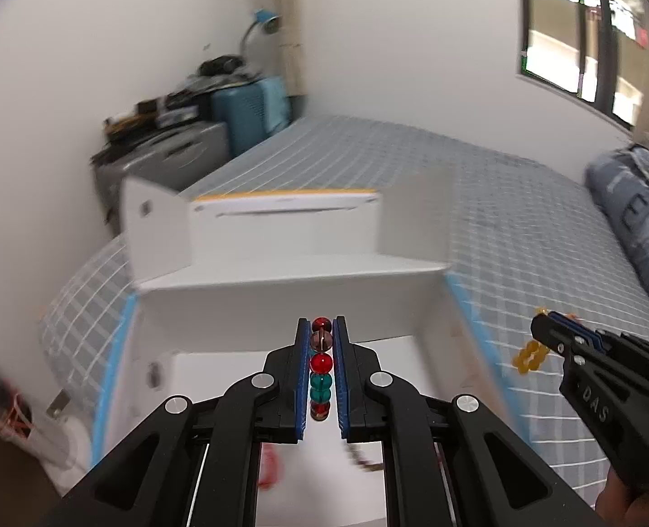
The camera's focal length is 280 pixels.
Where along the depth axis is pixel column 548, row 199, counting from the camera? 30.1 inches or so.
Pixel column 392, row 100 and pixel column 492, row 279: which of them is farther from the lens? Looks like pixel column 392, row 100.
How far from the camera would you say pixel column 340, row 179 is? Close to 30.4 inches.
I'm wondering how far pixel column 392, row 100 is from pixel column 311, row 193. Best guess: 35.1 inches.
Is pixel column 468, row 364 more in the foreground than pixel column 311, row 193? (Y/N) Y
